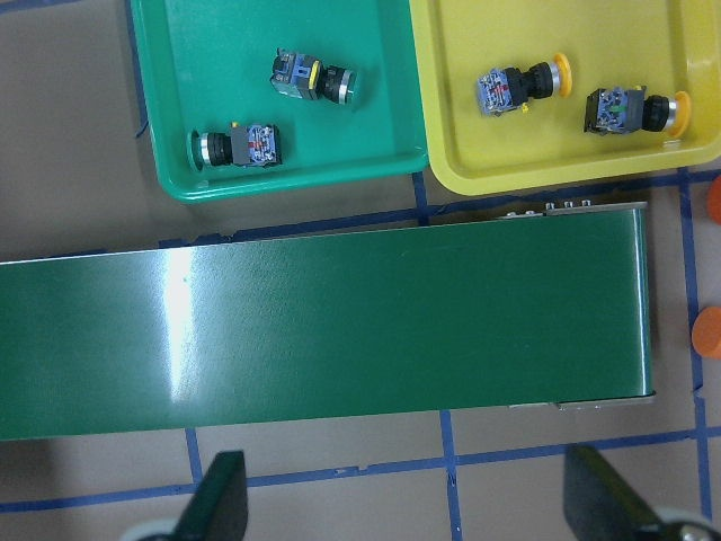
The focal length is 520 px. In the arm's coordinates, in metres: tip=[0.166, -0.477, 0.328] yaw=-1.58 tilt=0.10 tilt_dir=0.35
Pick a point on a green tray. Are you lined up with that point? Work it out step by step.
Green tray: pixel (206, 53)
Where the gripper would land: (391, 337)
Offset right in the image ≈ -0.162 m
Offset up in the image ≈ 0.257 m
Image right, in the arm's axes = (cos(yaw), sin(yaw)) = (cos(-1.58), sin(-1.58)) = (-0.009, -1.000)
Image up, in the arm's axes = (-sin(yaw), cos(yaw)) = (1.000, -0.009)
Move = offset right × image right + offset up × image up = -0.162 × (-0.009, -1.000) + 0.257 × (1.000, -0.009) = (0.258, 0.160) m
New position = tip + move = (0.166, -0.477) + (0.258, 0.160) = (0.424, -0.317) m
Length of the move = √(0.258² + 0.160²) = 0.304 m
Lined up (within 0.02 m)? 0.304 ≥ 0.02, so no
